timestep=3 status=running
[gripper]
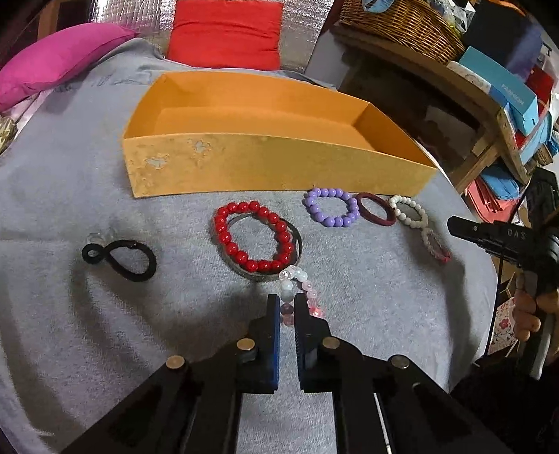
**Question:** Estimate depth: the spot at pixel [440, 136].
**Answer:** 66.1 cm, roughly.

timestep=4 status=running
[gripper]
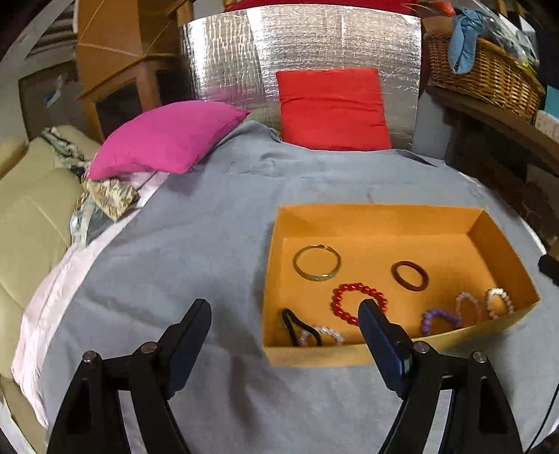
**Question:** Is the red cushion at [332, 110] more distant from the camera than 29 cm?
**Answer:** yes

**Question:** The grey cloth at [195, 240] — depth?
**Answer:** That's 37.5 cm.

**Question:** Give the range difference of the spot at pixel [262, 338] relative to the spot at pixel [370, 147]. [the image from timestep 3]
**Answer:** That's about -28.1 cm.

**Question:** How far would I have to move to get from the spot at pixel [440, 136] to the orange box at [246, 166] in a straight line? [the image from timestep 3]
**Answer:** Best guess: 86.6 cm.

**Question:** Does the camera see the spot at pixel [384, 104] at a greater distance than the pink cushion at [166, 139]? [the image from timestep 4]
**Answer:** yes

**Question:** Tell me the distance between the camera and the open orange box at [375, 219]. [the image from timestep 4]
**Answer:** Estimated at 31.2 cm.

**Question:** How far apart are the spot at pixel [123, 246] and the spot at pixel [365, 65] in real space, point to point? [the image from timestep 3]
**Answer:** It's about 120.2 cm.

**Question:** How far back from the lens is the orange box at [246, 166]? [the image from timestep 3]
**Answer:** The depth is 18.5 cm.

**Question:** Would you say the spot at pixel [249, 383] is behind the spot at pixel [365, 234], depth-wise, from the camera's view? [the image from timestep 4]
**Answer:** no

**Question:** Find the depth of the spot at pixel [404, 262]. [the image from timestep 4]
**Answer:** Roughly 28.1 cm.

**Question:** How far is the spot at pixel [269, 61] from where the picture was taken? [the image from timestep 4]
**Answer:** Close to 74.5 cm.

